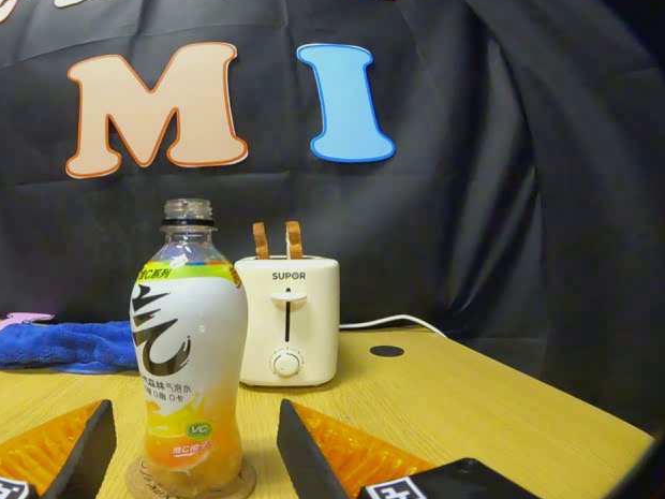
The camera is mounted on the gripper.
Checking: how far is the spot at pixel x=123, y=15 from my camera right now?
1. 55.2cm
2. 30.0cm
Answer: 1
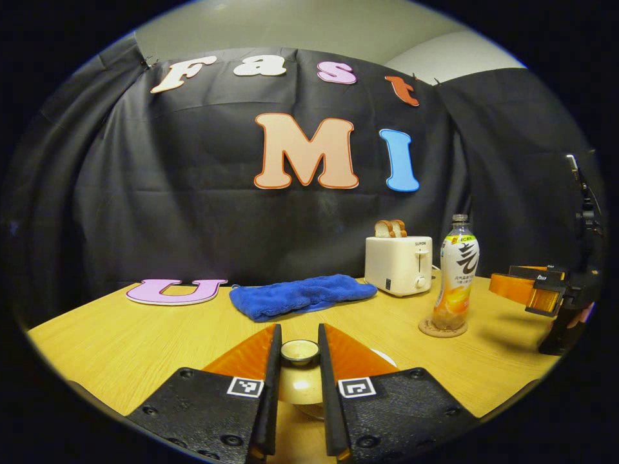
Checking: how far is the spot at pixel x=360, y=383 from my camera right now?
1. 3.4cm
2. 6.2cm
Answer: 2
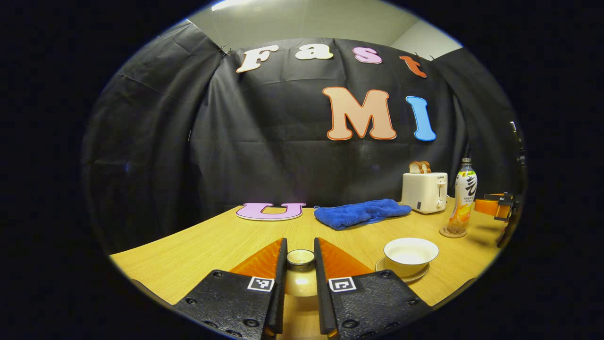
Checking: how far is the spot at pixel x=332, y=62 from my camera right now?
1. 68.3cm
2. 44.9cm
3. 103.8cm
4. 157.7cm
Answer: 1
